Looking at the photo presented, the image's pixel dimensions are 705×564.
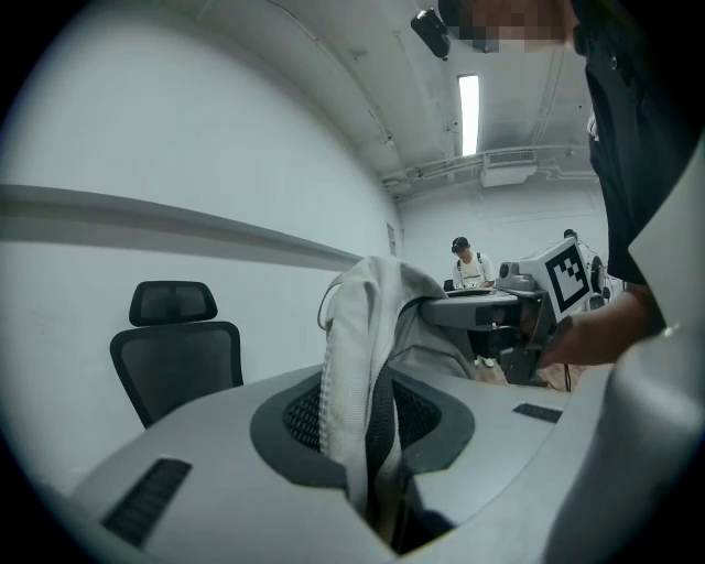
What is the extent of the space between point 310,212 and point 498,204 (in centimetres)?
339.2

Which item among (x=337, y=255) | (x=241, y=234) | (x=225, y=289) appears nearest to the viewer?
(x=225, y=289)

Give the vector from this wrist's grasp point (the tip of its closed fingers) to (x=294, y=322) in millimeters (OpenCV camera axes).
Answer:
(-398, 221, 944)

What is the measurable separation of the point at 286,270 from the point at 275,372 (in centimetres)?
64.8

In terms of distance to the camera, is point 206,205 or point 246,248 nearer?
point 206,205

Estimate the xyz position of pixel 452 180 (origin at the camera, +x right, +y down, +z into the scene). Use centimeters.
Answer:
(191.7, -196.4, 266.4)

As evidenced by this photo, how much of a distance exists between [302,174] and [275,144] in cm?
27.3

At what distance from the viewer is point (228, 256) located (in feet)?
2.41

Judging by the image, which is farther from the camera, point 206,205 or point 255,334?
point 255,334

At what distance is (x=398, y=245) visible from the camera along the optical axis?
294.5 cm

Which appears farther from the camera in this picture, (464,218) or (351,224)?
(464,218)

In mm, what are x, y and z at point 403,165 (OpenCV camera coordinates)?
(817, -1877, 2330)

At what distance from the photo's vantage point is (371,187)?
7.203ft

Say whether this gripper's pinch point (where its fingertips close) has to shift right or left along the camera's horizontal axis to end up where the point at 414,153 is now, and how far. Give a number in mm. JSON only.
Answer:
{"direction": "right", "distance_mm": 958}

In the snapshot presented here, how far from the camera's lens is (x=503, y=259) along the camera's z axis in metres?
2.36

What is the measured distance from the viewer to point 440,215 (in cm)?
291.5

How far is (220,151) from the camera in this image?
0.55m

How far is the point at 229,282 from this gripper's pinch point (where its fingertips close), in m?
0.89

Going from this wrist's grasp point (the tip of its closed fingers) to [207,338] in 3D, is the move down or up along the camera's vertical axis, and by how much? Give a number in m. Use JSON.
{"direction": "down", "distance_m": 0.183}

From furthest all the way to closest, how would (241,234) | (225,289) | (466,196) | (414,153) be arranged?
(466,196) → (414,153) → (241,234) → (225,289)

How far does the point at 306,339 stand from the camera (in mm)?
1118

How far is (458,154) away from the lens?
2024 mm

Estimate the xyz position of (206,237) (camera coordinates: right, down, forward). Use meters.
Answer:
(-0.710, -0.212, 0.638)

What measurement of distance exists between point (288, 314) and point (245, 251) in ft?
1.52

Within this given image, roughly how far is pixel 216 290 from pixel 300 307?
54.9cm

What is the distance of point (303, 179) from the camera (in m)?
1.05

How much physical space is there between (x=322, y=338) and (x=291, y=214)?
36.49 inches
